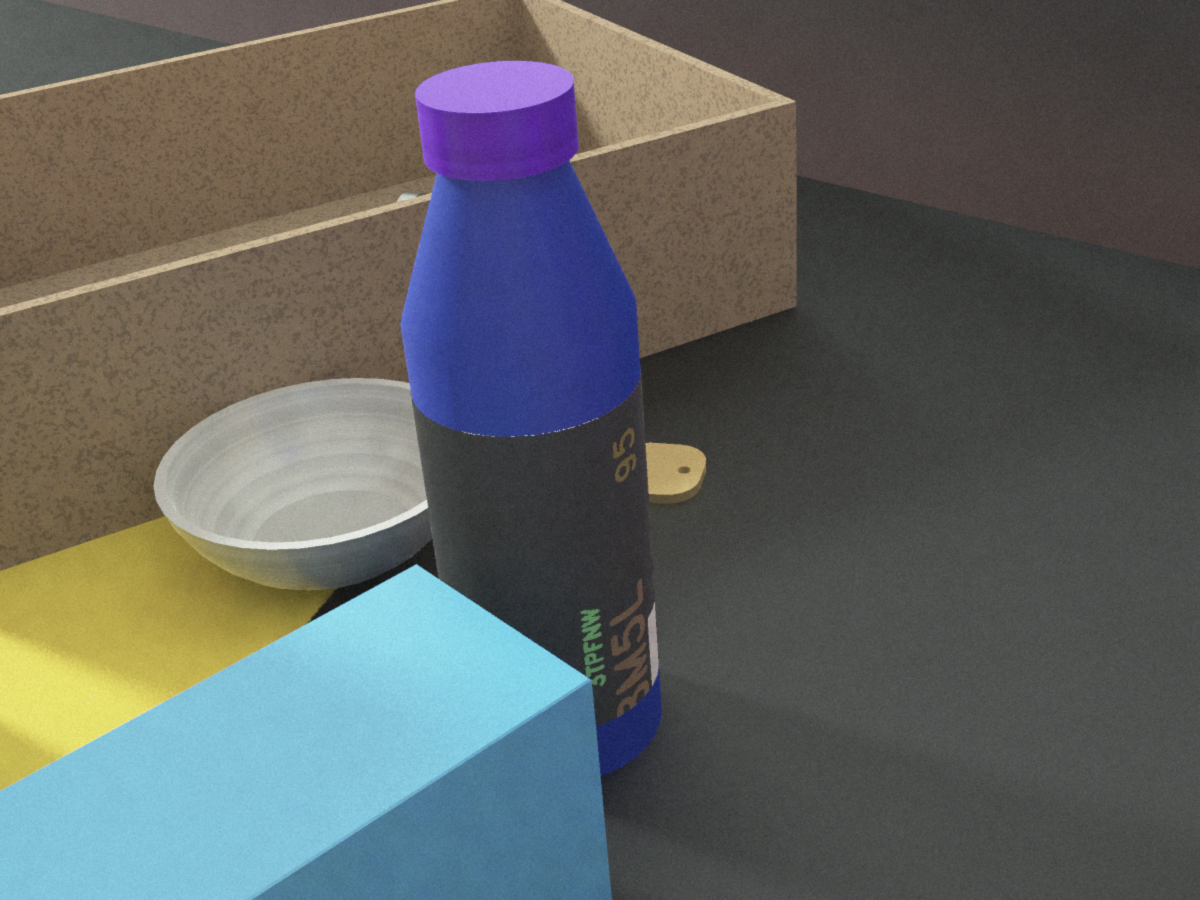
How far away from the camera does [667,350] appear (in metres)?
0.526

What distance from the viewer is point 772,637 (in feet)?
1.281

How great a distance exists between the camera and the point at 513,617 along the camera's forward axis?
1.072 feet

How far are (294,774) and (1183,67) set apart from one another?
54.1 cm

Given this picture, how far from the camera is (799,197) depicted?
0.633 metres

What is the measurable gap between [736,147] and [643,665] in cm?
21.8

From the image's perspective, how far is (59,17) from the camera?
95.8 cm

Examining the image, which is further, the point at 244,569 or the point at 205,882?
the point at 244,569

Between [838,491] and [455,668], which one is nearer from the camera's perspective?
[455,668]

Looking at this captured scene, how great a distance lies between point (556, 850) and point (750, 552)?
15.4 centimetres

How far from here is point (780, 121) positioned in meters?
0.509

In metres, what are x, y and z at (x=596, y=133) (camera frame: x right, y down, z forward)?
(-0.001, -0.130, 0.631)

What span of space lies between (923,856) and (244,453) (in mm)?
229

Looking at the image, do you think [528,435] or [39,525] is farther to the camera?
[39,525]

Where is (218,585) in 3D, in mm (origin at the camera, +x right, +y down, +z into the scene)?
(-105, 37, 426)

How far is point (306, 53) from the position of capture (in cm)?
62.1

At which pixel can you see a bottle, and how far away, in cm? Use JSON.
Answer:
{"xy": [533, 390], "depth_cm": 29.7}

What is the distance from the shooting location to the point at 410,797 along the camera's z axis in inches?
9.90
